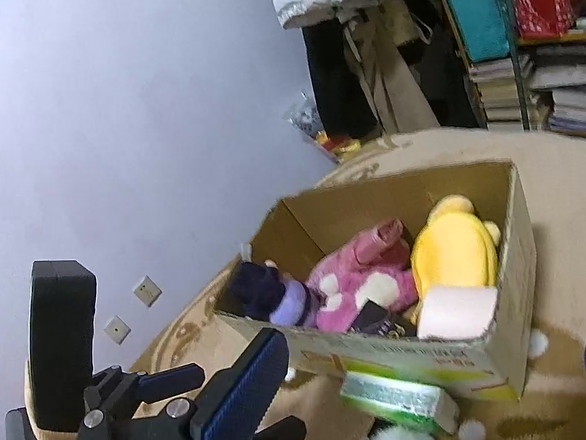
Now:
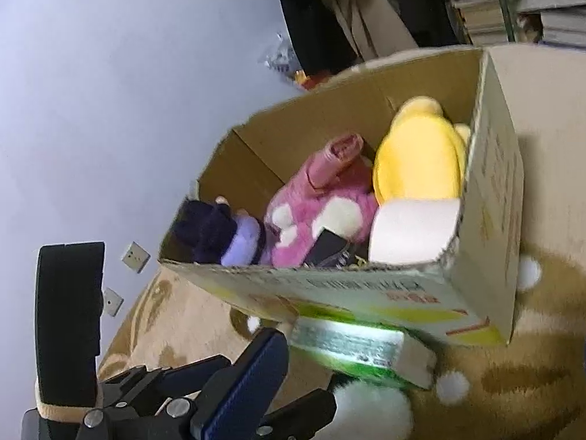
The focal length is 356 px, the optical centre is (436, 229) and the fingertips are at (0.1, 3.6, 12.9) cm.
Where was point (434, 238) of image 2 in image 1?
[476, 320]
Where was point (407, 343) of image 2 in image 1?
[442, 396]
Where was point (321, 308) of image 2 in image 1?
[366, 365]
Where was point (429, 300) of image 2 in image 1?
[467, 364]
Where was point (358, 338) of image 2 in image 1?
[401, 390]
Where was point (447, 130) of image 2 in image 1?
[478, 227]
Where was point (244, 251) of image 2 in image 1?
[291, 311]
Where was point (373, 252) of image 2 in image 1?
[424, 326]
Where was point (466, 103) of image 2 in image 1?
[495, 207]
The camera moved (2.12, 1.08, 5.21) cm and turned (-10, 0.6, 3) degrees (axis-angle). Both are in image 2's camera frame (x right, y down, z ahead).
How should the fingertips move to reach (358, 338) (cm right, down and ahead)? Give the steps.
Match in image 1: (401, 390)
Lens distortion: noticeable, but triangulation still works here
With the camera's turn undone = (401, 390) rotated by (10, -0.6, -3) degrees = (406, 322)
Disparity in x = 406 - 358 = 48 px
Pixels from centre = 406 - 436 = -30 px
Depth = (focal length × move right - pixels from centre × move ahead) / disparity = (356 × 2.12 - (-30) × 5.21) / 48 = (754.72 - (-156.3)) / 48 = 911.02 / 48 = 19.0 cm
Right of the camera ≈ -4.4 cm
Down from the camera ≈ 6.1 cm
Offset = (right, down, depth) - fingertips = (-4.4, 6.1, 19.0) - (0.1, 3.6, 12.9) = (-4.5, 2.5, 6.1) cm
Would the fingertips close on that exact spot? no
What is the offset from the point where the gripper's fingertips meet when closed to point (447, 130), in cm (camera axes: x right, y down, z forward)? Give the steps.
Match in image 1: (478, 227)
Lens distortion: too large to triangulate
Depth ≈ 20.8 cm
Right of the camera = (x - centre x) × depth / focal length = (447 - 436) × 20.8 / 356 = 0.6 cm
Down from the camera = (y - centre y) × depth / focal length = (130 - 229) × 20.8 / 356 = -5.8 cm
Offset = (right, down, depth) - fingertips = (0.6, -5.8, 20.8) - (0.1, 3.6, 12.9) = (0.5, -9.4, 7.9) cm
Would the fingertips close on that exact spot? no
